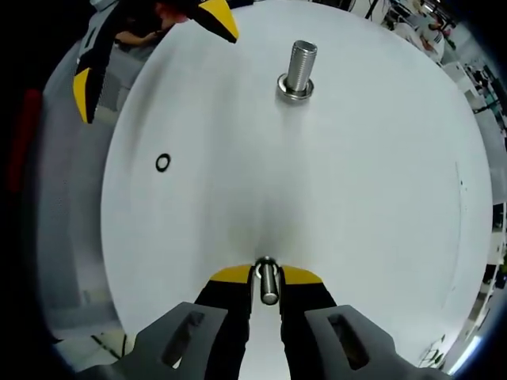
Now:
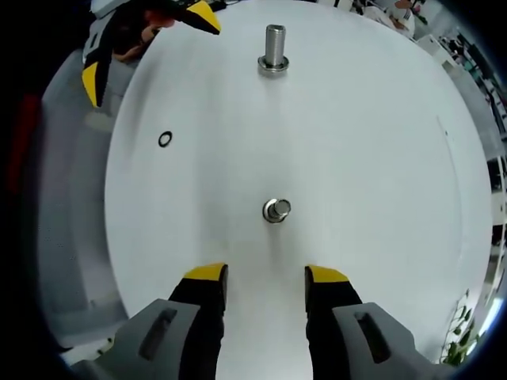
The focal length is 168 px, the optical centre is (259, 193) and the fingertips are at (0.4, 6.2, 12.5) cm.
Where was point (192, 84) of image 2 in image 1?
[200, 98]
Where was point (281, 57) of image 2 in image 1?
[306, 82]
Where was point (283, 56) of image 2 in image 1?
[309, 80]
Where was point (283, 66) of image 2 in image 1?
[306, 93]
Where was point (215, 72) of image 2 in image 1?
[228, 86]
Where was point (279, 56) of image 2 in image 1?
[303, 82]
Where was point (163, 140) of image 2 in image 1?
[161, 163]
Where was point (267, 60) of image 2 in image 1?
[288, 83]
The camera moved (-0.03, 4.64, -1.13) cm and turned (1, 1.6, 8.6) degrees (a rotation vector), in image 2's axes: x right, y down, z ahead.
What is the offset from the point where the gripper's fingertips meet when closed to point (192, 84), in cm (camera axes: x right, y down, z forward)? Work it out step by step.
In image 1: (200, 98)
Lens distortion: too large to triangulate
Estimated depth ~ 16.8 cm
Right of the camera ~ -8.4 cm
Down from the camera ~ -13.9 cm
Offset = (right, down, depth) - fingertips = (-8.4, -13.9, 16.8) - (0.4, 6.2, 12.5) = (-8.8, -20.1, 4.3) cm
Between the fingers? no
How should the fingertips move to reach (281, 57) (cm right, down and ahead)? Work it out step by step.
In image 1: (306, 82)
Lens distortion: too large to triangulate
Estimated depth ~ 13.9 cm
Right of the camera ~ 2.4 cm
Down from the camera ~ -15.0 cm
Offset = (right, down, depth) - fingertips = (2.4, -15.0, 13.9) - (0.4, 6.2, 12.5) = (2.0, -21.2, 1.4) cm
Between the fingers? no
